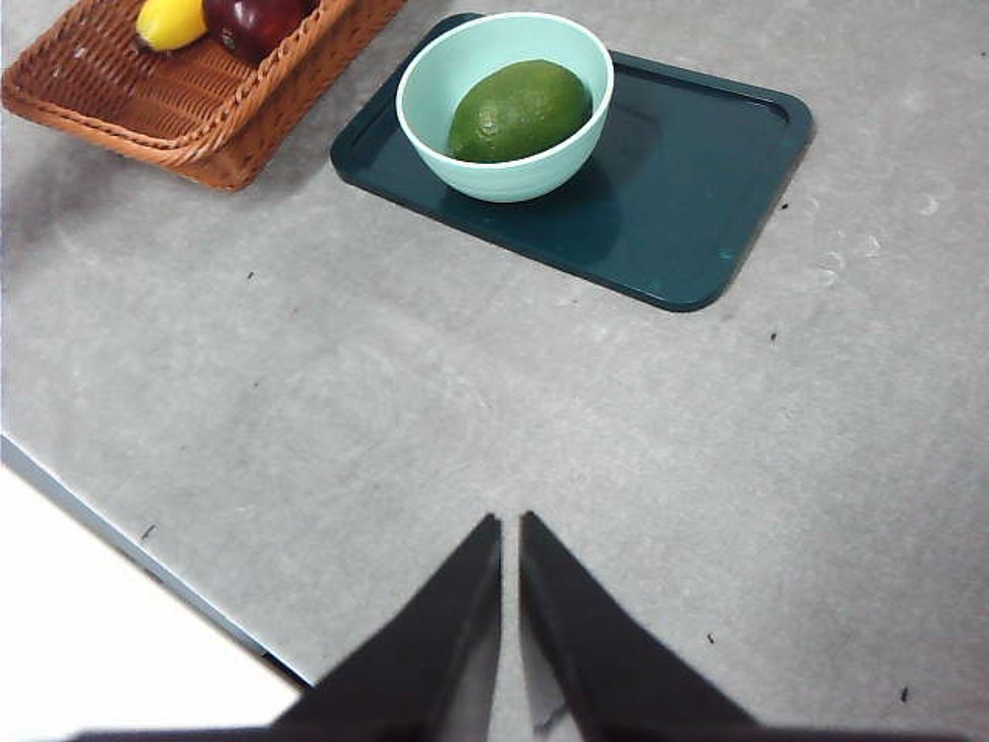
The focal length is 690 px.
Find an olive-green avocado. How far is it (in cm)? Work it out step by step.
Pixel: (519, 110)
Endpoints: (449, 146), (580, 81)
Apparent size = √((580 - 449)² + (146 - 81)²) = 146 px
Physical size ≈ 8.1 cm
Depth = focal length · physical size / apparent size = 690 · 8.1 / 146 = 38.3 cm
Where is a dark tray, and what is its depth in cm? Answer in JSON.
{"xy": [680, 186], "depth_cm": 40.2}
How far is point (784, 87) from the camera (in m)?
0.432
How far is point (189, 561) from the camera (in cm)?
34.2
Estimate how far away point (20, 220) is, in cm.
47.5
